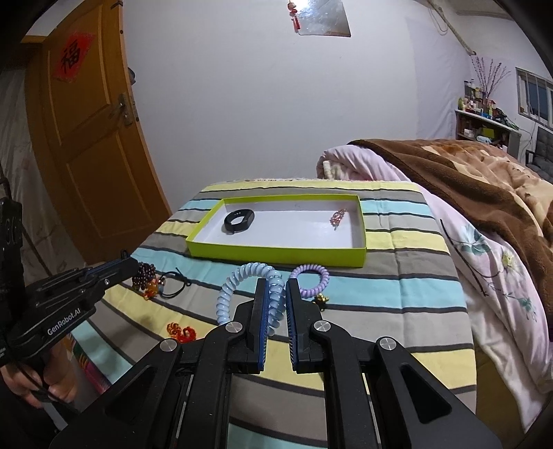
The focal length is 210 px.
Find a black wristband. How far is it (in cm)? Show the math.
Position in the image: (246, 214)
Edge pixels: (224, 225), (254, 216)
Apparent size = √((254 − 224)² + (225 − 216)²) = 31 px
Physical size ≈ 5.7 cm
Depth = focal length × physical size / apparent size = 210 × 5.7 / 31 = 38.6 cm
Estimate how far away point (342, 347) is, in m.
0.064
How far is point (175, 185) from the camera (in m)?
1.348
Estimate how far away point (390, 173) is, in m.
0.536
